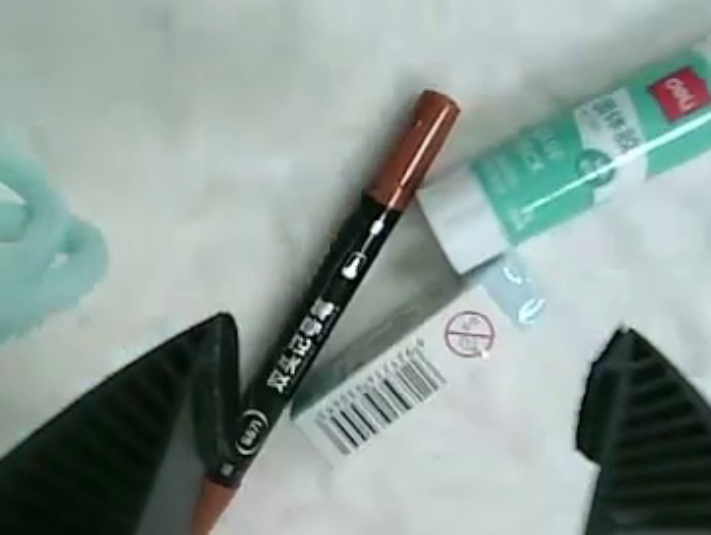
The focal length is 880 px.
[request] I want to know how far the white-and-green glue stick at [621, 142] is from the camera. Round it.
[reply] 20 cm
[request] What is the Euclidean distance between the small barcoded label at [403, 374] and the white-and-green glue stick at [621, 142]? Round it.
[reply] 7 cm
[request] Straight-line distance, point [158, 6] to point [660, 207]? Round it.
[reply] 13 cm
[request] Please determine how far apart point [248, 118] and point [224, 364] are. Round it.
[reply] 9 cm
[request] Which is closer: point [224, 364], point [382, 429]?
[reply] point [224, 364]
